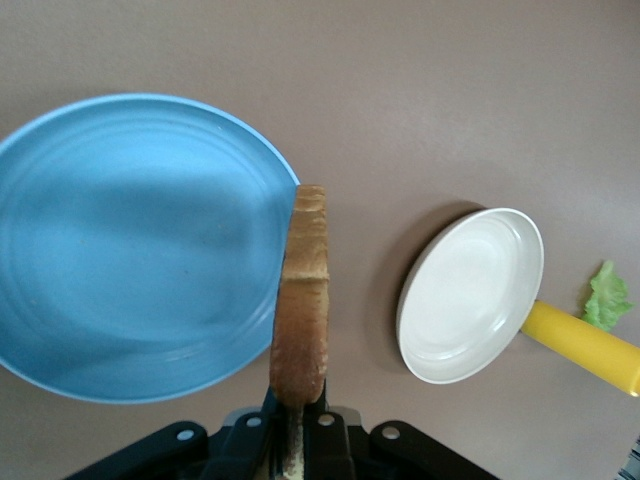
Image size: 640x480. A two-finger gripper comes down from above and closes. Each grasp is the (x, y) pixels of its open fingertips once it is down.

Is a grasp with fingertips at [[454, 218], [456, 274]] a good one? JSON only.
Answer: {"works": false, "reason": "too_narrow"}

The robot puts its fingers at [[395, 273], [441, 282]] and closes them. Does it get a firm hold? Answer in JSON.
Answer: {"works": true}

